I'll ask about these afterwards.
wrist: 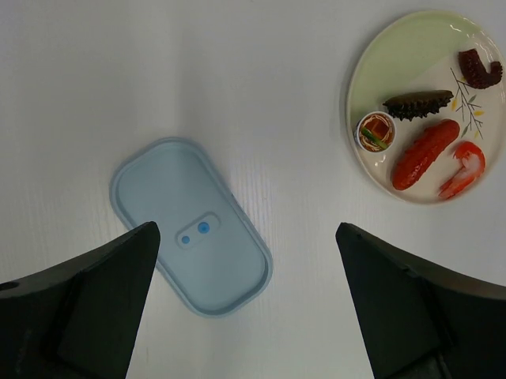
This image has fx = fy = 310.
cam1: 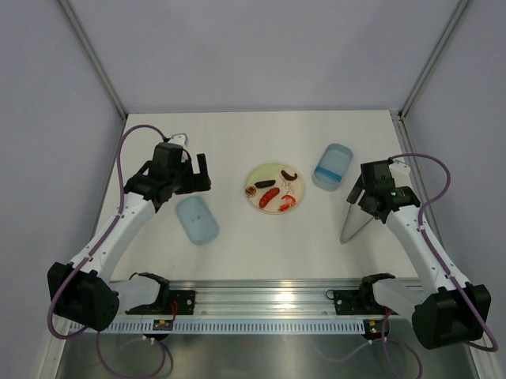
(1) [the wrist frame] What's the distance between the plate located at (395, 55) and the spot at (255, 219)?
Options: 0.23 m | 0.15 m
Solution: 0.23 m
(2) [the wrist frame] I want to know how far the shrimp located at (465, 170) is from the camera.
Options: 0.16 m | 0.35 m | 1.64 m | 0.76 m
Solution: 0.35 m
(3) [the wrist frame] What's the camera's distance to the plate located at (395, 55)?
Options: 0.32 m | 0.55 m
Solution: 0.32 m
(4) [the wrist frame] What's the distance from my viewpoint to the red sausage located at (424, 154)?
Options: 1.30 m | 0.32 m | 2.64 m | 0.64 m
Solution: 0.32 m
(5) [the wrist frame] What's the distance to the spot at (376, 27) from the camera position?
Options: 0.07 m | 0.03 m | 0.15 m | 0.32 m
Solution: 0.32 m
